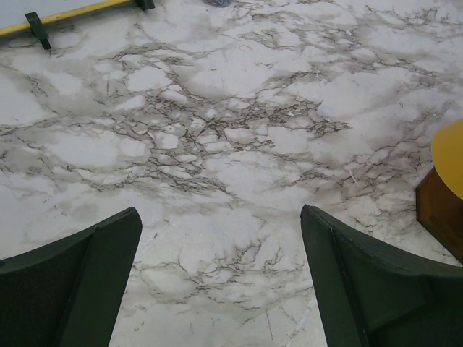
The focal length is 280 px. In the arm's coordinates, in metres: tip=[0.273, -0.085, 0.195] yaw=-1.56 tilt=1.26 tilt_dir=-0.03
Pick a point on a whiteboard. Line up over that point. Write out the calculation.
Whiteboard: at (15, 17)
Going straight down, the gripper lands at: (204, 253)
Gap right in the picture ≈ -0.240 m
Gap up in the picture ≈ 0.270 m
Picture right, in the arm's axes = (cos(yaw), sin(yaw)) = (cos(-1.56), sin(-1.56)) = (0.011, -1.000)
Picture up, in the arm's axes = (-sin(yaw), cos(yaw)) = (1.000, 0.011)
Move = gap right * picture right + gap up * picture up = -0.240 * (0.011, -1.000) + 0.270 * (1.000, 0.011) = (0.267, 0.243) m
New position = tip + move = (0.273, -0.085) + (0.267, 0.243) = (0.540, 0.158) m
Length of the move = sqrt(0.267^2 + 0.243^2) = 0.361 m
Lined up already (within 0.02 m)? 0.361 >= 0.02, so no
